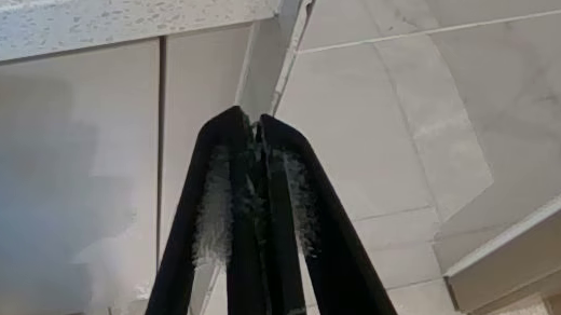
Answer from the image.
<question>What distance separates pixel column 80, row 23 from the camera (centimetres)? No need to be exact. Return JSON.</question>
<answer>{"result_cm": 30}</answer>
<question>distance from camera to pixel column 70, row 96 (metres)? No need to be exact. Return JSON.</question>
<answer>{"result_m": 0.39}</answer>
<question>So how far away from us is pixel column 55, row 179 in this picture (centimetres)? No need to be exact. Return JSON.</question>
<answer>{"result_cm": 50}</answer>
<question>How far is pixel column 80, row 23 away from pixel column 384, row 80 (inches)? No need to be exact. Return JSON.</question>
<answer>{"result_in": 7}</answer>
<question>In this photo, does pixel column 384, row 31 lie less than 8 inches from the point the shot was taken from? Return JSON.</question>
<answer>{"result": false}</answer>
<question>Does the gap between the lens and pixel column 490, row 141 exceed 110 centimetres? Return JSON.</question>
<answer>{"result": false}</answer>
